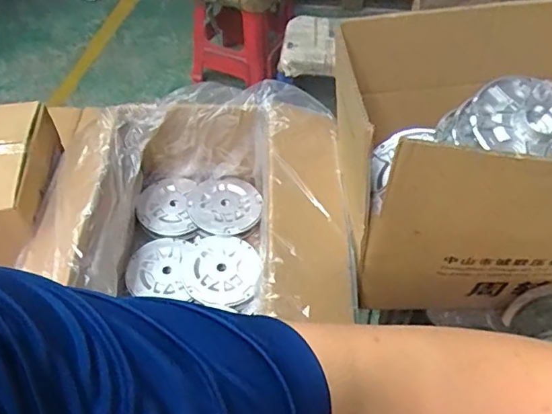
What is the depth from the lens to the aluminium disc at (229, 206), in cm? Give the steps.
Opposite edges: (187, 204), (262, 204)
Real size across the view ≈ 13.9 cm
Size in pixels = 262 - 187 = 75 px
Focal length ≈ 520 px
Depth = focal length * real size / size in pixels = 520 * 13.9 / 75 = 96.4 cm
